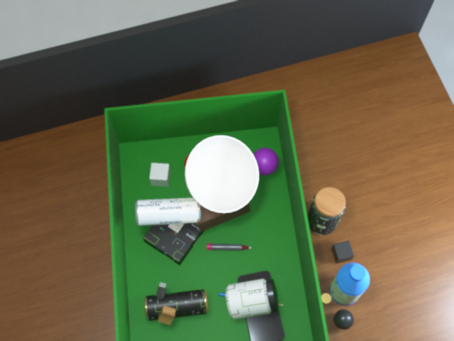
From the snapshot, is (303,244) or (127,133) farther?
(127,133)

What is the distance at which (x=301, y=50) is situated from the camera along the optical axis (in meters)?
1.62

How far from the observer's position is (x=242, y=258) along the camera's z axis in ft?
4.80

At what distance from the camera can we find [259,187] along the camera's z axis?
153.1cm

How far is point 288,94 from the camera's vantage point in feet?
5.36

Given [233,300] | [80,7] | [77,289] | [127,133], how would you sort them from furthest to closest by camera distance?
[80,7] → [127,133] → [77,289] → [233,300]

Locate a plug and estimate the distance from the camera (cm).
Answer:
(161, 290), 137.5 cm

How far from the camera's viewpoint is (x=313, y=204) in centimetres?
139.4

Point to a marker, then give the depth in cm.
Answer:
(227, 246), 145.9 cm

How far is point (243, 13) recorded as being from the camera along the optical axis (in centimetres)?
140.8

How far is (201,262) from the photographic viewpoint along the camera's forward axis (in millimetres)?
1460

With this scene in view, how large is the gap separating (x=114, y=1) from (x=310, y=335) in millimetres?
1668

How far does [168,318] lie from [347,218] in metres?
0.47

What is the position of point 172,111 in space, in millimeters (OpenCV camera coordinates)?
(-122, -132, 1464)

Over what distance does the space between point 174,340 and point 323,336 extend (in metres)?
0.33

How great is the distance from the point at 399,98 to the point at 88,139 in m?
0.78

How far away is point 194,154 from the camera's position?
1371 millimetres

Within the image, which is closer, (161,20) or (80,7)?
(161,20)

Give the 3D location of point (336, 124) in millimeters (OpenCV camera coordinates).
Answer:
(269, -112, 1599)
